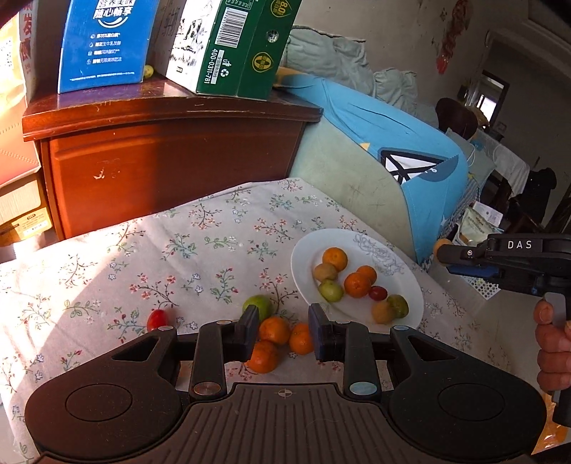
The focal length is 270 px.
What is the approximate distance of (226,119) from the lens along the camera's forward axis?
1.142ft

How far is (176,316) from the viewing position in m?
0.25

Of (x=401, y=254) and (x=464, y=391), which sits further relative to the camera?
(x=401, y=254)

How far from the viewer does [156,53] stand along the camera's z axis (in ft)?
1.29

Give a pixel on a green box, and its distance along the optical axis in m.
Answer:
(243, 46), 0.264 m

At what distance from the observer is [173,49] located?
319 millimetres

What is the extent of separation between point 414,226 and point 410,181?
0.249 ft

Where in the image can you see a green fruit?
(258, 305)

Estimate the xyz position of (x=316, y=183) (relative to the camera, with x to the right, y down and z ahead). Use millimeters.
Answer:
(60, -130, 531)

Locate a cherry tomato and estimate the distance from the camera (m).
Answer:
[377,293], 0.332 m

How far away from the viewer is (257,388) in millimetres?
61

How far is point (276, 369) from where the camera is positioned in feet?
0.78

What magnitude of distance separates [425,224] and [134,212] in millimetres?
454

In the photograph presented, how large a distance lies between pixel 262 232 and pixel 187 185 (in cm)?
13.7

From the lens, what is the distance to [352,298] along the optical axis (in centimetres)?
33.0

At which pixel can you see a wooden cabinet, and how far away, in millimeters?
[161, 157], 315 millimeters

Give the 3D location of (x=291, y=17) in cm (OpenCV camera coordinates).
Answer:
(0.6, -31.3, 26.3)

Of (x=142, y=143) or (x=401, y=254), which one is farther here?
(x=401, y=254)

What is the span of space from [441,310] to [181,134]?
46.3 centimetres

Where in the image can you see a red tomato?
(157, 319)

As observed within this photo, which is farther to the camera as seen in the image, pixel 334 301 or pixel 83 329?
pixel 334 301

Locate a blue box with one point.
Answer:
(104, 43)

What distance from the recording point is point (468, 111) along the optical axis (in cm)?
144.9
